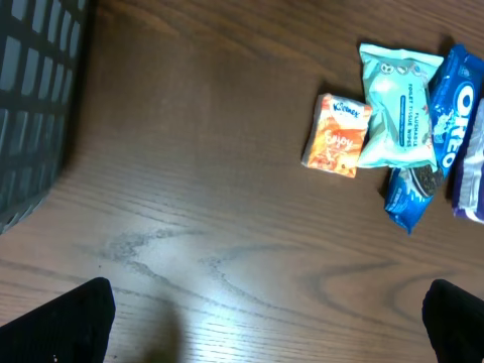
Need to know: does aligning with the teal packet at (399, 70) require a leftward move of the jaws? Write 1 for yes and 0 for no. 0
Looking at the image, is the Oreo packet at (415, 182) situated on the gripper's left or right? The Oreo packet at (415, 182)? right.
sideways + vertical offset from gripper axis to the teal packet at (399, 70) The sideways and vertical offset from the gripper's axis to the teal packet at (399, 70) is 12.7 cm right and 3.2 cm up.
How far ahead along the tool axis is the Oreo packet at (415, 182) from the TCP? 23.0 cm.
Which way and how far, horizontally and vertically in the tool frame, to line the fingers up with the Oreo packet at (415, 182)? It's 15.3 cm right and 7.5 cm down in the gripper's frame.
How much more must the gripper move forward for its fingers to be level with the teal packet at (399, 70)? 25.6 cm forward.
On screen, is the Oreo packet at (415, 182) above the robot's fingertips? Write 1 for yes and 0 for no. 1.
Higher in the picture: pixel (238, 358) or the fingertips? The fingertips are higher in the picture.
